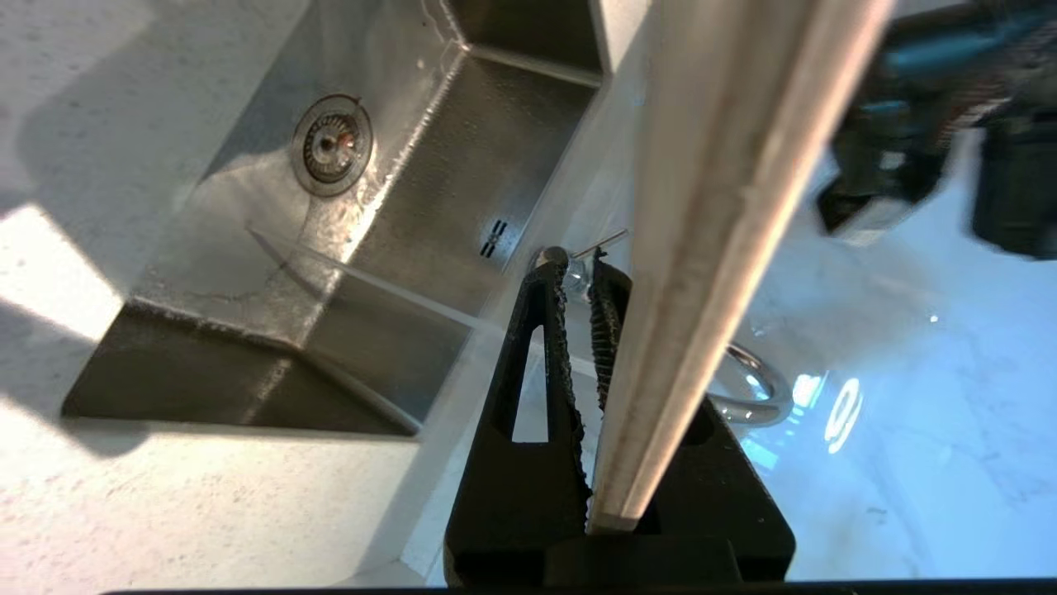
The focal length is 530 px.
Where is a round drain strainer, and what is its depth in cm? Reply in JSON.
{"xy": [332, 143], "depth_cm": 57.1}
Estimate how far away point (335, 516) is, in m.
0.476
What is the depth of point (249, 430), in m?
0.350
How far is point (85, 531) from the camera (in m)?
0.269
